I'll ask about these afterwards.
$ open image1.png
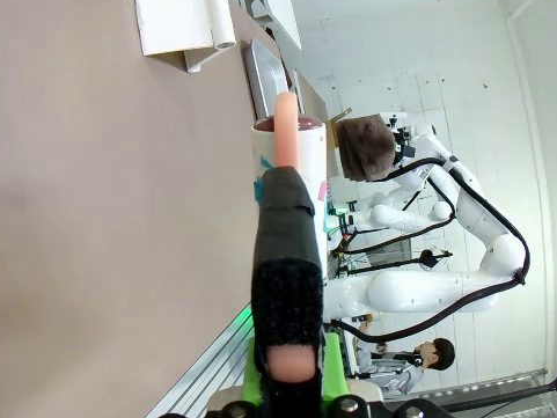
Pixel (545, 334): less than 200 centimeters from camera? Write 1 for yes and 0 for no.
0
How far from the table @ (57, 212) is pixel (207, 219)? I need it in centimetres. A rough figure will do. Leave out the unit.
28
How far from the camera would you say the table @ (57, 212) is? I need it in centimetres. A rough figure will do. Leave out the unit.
29
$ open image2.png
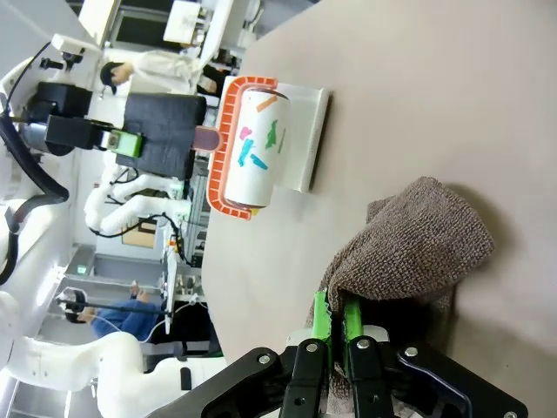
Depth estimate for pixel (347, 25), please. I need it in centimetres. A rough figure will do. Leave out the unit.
27
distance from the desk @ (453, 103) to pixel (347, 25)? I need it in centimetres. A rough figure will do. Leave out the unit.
17
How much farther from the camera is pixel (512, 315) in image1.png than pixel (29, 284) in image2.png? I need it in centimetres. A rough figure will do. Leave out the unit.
96
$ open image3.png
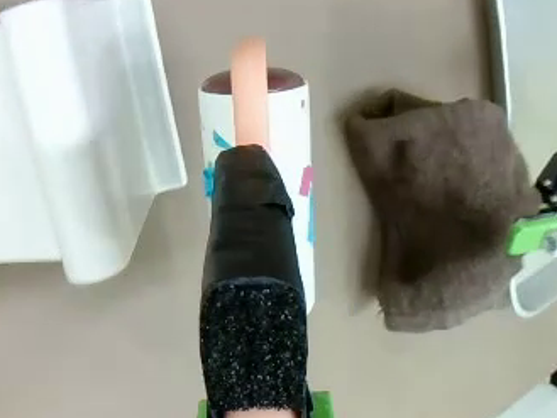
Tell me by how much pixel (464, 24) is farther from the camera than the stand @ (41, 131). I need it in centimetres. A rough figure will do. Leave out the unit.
27
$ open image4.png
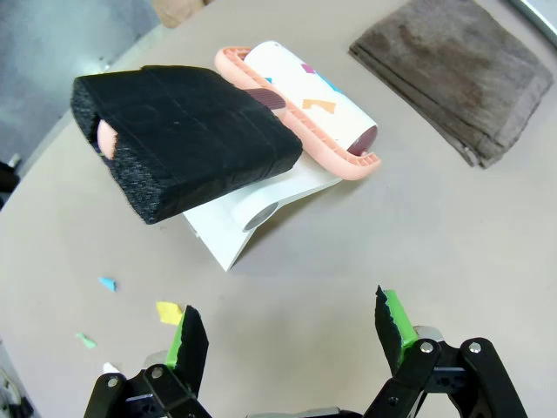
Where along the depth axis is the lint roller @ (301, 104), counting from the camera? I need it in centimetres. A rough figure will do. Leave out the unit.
18
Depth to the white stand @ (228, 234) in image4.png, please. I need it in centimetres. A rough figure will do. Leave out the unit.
21
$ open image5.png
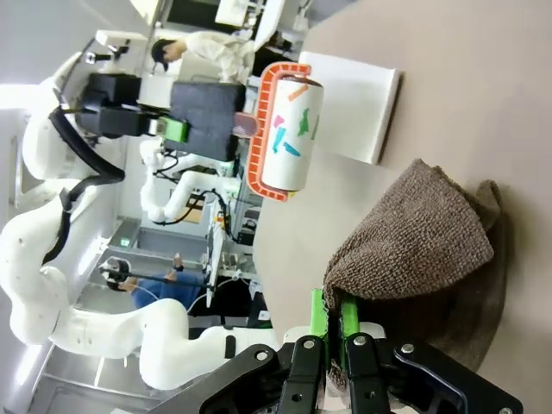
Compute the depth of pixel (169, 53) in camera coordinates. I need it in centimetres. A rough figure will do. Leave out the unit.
203
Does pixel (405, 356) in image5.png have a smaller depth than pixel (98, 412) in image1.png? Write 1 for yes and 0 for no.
1
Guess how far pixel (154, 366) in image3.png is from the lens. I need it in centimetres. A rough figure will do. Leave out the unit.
36
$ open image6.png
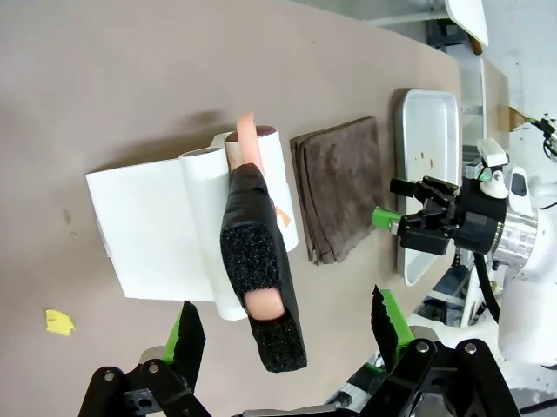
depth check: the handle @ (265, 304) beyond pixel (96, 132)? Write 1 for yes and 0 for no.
0
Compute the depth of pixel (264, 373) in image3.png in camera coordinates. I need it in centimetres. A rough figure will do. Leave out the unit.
11
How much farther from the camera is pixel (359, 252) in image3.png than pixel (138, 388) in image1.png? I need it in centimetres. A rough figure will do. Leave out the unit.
12
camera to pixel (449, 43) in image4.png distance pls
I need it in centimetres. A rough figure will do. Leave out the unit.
24
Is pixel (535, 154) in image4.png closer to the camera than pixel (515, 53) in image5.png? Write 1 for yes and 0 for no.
0
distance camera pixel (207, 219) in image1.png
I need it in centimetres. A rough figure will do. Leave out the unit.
55
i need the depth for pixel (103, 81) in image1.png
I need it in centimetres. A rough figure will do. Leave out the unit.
37
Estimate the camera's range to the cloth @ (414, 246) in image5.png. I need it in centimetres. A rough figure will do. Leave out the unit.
12
